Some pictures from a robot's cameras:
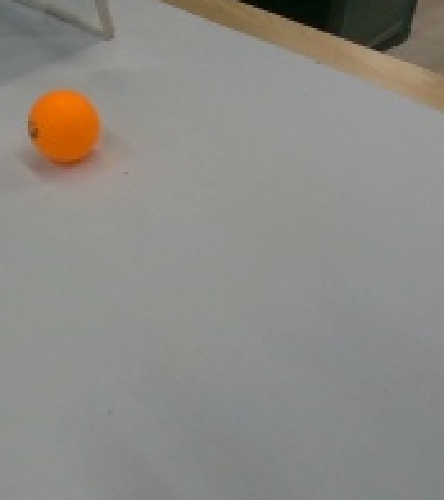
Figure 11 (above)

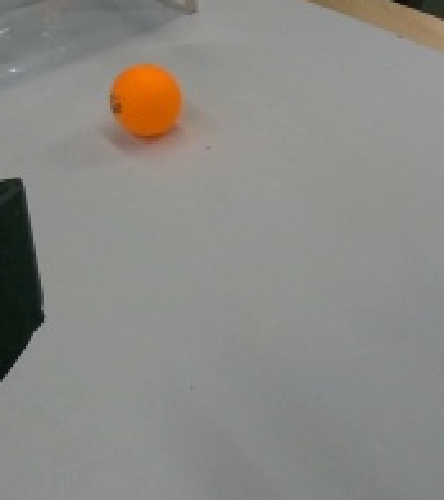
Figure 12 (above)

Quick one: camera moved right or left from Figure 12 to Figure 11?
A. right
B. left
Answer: A
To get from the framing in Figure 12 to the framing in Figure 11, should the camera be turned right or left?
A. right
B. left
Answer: A
